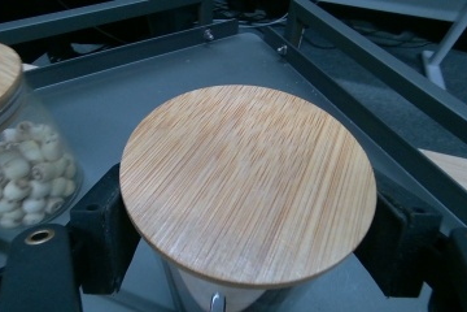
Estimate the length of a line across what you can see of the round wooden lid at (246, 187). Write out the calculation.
True size ≈ 5.5 cm
Opposite edges: (121, 187), (375, 187)
Size in pixels = 375 − 121 = 254 px
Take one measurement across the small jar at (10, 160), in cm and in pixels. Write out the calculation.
True size ≈ 10.1 cm
Opposite edges: (10, 48), (10, 228)
Size in pixels = 228 − 48 = 180 px
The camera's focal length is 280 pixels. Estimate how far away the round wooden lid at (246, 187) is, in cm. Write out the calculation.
Depth = focal length × true size ÷ size in pixels = 280 × 5.5 ÷ 254 = 6.1 cm
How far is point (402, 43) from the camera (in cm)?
164.9
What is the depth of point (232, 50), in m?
0.291
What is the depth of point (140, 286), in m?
0.154
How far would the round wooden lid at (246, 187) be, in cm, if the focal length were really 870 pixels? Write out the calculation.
Depth = focal length × true size ÷ size in pixels = 870 × 5.5 ÷ 254 = 18.8 cm
